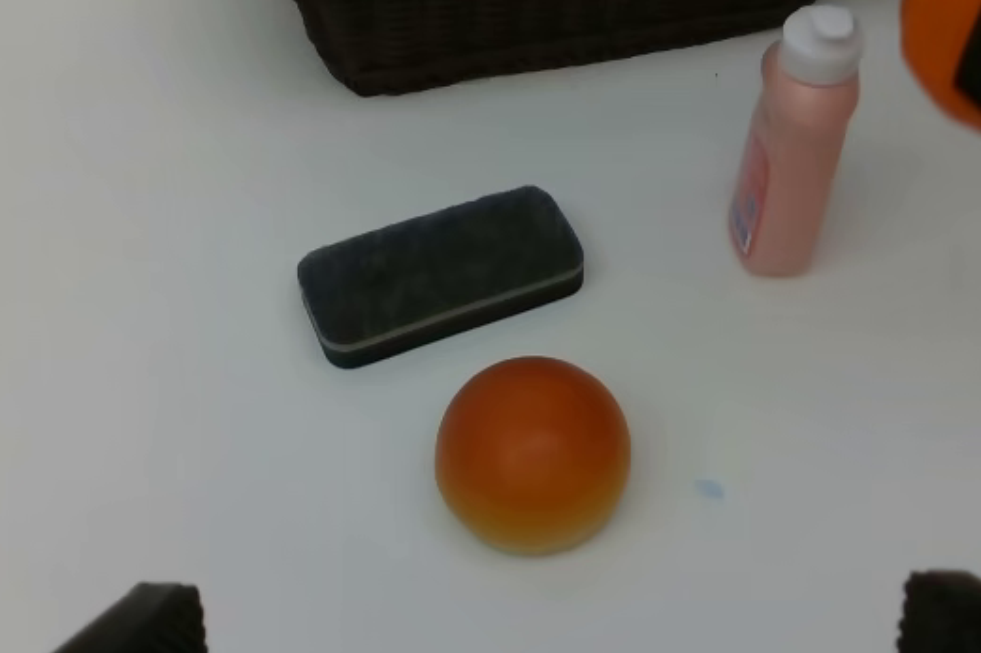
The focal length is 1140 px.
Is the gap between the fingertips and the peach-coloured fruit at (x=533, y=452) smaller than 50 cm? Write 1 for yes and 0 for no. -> 1
